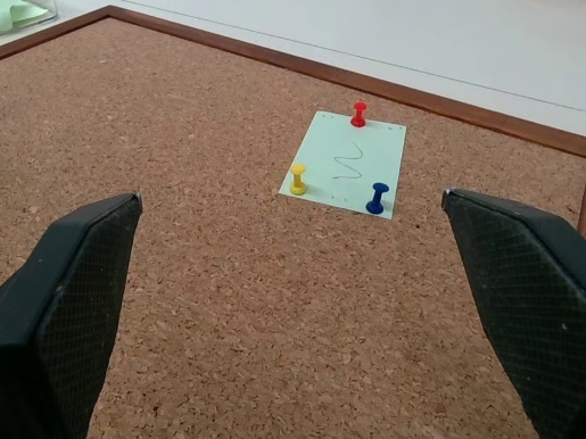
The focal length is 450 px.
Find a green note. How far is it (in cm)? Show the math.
Location: (345, 164)
Opposite edges: (298, 150), (398, 173)
Apparent size = √((398 − 298)² + (173 − 150)²) = 103 px
Actual size ≈ 5.0 cm
Depth = focal length × actual size / apparent size = 450 × 5.0 / 103 = 21.8 cm
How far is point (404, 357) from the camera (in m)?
0.139
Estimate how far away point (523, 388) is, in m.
0.073
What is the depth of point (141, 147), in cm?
23.2
